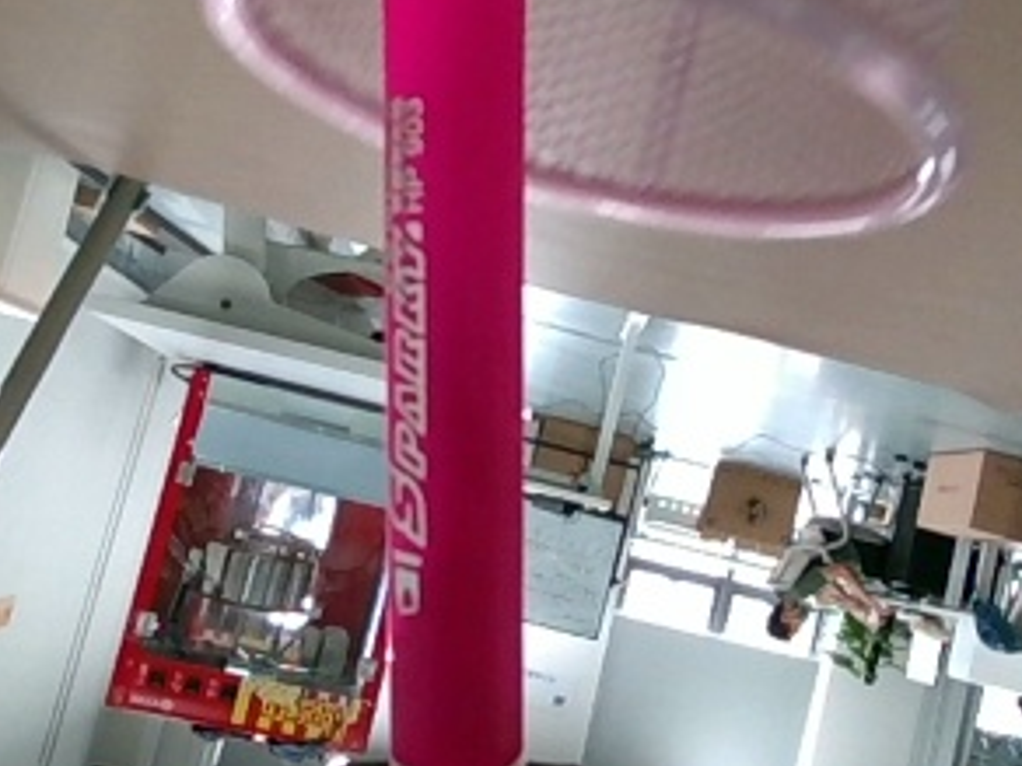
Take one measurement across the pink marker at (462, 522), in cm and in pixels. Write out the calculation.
True size ≈ 1.4 cm
Edge pixels: (386, 522), (523, 522)
Size in pixels = 523 − 386 = 137 px
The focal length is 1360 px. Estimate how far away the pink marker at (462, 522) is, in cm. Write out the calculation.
Distance = focal length × true size ÷ size in pixels = 1360 × 1.4 ÷ 137 = 13.9 cm
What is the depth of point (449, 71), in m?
0.124
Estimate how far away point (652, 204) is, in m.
0.195
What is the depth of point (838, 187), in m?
0.177
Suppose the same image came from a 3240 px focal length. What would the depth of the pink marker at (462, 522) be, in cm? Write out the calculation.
Distance = focal length × true size ÷ size in pixels = 3240 × 1.4 ÷ 137 = 33.1 cm
